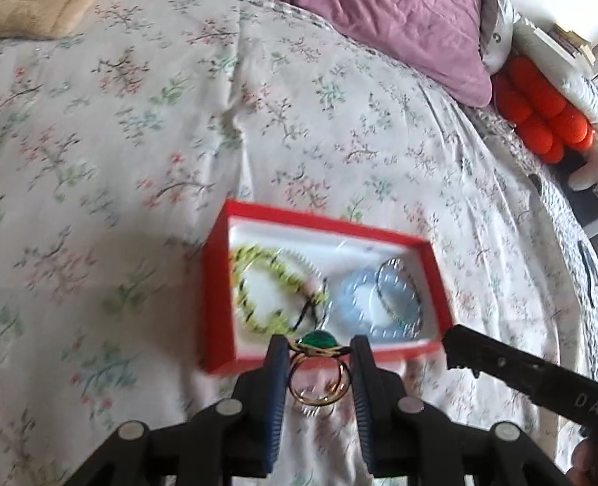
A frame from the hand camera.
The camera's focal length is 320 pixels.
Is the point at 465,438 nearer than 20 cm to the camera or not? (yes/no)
Yes

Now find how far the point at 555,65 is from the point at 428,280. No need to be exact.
83 cm

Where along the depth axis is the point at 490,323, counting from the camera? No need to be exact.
Roughly 34 cm from the viewpoint.

